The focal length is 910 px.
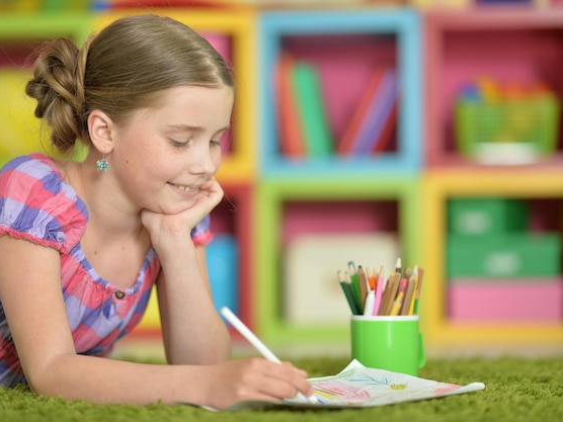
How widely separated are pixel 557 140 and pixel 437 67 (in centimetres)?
43

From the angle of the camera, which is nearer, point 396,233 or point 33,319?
point 33,319

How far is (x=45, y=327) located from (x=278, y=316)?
167 cm

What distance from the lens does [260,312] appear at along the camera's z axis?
2.52m

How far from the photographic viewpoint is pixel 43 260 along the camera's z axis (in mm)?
1047

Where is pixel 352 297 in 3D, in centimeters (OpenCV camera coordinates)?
(9, 11, 120)

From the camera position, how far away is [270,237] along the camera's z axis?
255cm

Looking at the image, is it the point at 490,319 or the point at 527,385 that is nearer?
the point at 527,385

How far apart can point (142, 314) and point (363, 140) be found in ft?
4.64

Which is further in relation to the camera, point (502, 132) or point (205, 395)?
point (502, 132)

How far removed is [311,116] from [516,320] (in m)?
0.81

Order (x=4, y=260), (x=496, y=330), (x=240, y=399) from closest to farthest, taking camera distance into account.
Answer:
(x=240, y=399) → (x=4, y=260) → (x=496, y=330)

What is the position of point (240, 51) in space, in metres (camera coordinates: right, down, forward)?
(-0.12, -0.46, 2.59)

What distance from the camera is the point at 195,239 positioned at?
4.23ft

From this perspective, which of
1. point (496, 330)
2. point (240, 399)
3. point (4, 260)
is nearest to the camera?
point (240, 399)

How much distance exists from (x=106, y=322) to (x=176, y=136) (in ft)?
0.94

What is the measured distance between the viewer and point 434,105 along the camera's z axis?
8.38 ft

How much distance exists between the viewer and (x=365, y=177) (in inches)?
99.7

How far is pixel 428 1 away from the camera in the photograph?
258 centimetres

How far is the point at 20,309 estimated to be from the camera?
102 centimetres

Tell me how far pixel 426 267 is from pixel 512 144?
428 millimetres

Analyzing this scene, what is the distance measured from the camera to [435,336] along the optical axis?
2.46 metres

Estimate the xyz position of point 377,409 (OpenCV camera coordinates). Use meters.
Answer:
(0.09, 0.20, 0.90)
